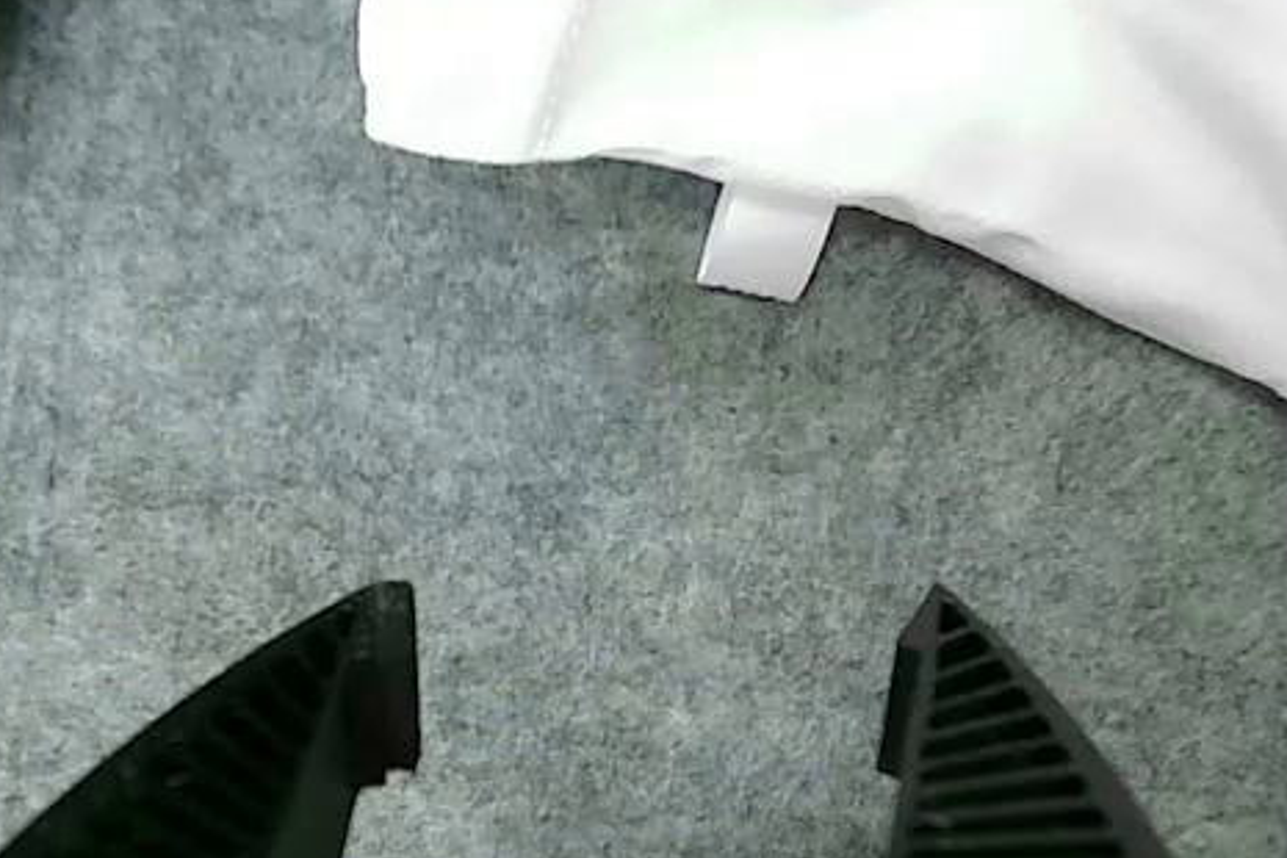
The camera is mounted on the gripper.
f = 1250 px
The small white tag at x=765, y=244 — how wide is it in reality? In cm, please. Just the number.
1.5
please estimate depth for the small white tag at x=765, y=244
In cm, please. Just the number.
17.0
